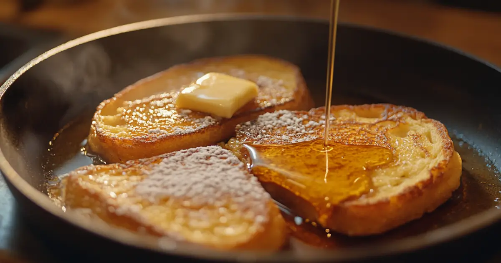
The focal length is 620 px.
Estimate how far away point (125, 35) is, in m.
0.41
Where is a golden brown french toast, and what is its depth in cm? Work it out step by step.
Location: (388, 180)
Opposite edges: (226, 146), (460, 174)
Span in the image = sqrt((460 - 226)**2 + (174 - 146)**2) = 236 px
Actual span ~ 11.1 cm
Distance = focal length * actual span / span in the image = 620 * 11.1 / 236 = 29.2 cm
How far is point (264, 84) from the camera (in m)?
0.38
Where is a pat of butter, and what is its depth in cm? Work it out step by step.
Location: (217, 94)
Opposite edges: (177, 98), (258, 90)
Span in the image = sqrt((258 - 177)**2 + (98 - 90)**2) = 81 px
Actual span ~ 4.4 cm
Distance = focal length * actual span / span in the image = 620 * 4.4 / 81 = 33.7 cm
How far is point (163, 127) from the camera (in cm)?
32.5
